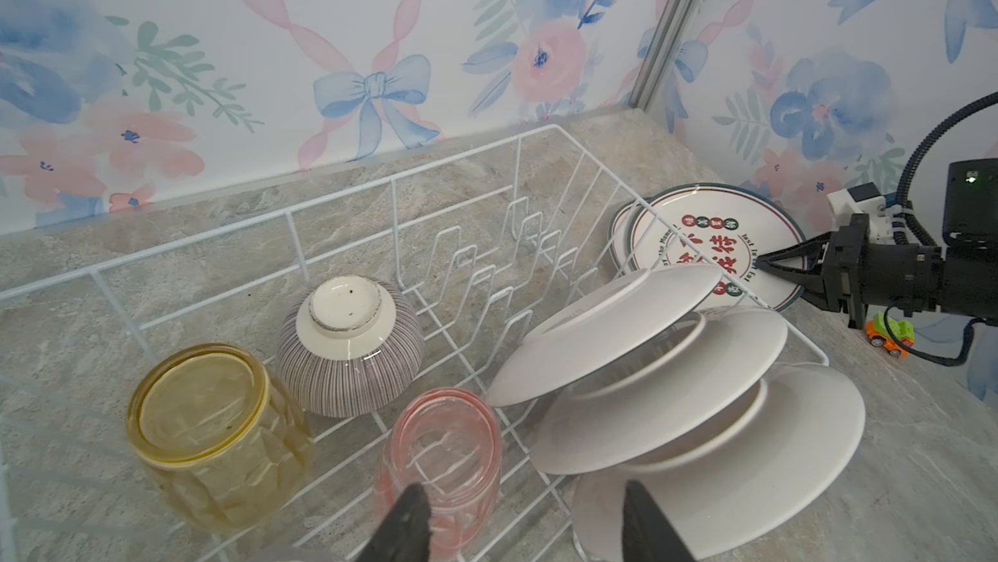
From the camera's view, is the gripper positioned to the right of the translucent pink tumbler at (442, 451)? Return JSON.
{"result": true}

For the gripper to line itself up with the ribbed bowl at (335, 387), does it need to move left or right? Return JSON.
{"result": "left"}

